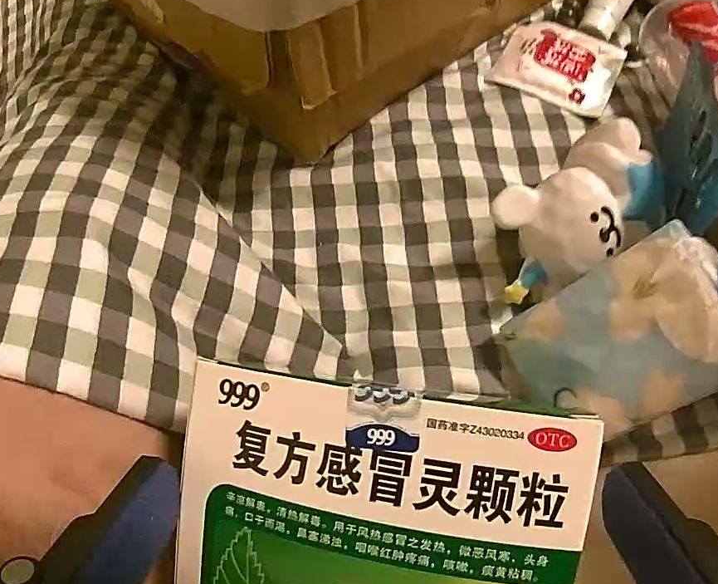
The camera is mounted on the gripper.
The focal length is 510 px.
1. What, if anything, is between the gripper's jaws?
A white and green box with Chinese writing on it is between the jaws.
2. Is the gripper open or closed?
Open, with its jaws wide apart
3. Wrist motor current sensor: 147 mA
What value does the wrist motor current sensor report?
The wrist motor current sensor reports 147 mA.
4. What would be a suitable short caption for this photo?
Gripper with a medicine box above a checked cloth
5. Quick check: how far is the plush bear located at <587, 211> from the spot at <644, 533>?
About 11.3 cm.
